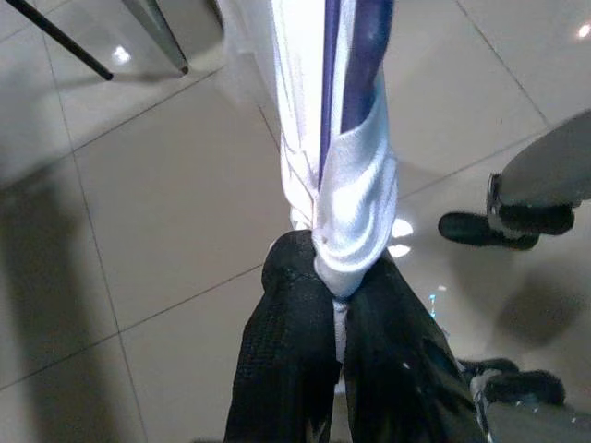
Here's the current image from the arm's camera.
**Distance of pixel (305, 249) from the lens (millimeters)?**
Close to 74 millimeters.

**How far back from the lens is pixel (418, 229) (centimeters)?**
I'd say 79.5 centimeters.

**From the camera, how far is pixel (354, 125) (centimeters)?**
Pixel (354, 125) sits about 6.1 centimeters away.

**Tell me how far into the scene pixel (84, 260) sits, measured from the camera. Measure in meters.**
Close to 0.967 meters.

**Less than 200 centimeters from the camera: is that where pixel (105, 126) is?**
yep

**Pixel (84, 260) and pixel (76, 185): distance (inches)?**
Looks like 8.4 inches.

